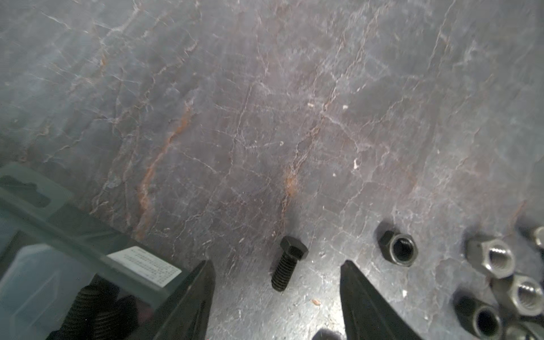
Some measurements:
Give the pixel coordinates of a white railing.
I can't find the white railing in this picture.
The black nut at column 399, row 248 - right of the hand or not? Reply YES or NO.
YES
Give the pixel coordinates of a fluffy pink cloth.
This image doesn't seem to have a fluffy pink cloth in it.
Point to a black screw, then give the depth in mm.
column 287, row 265, 128 millimetres
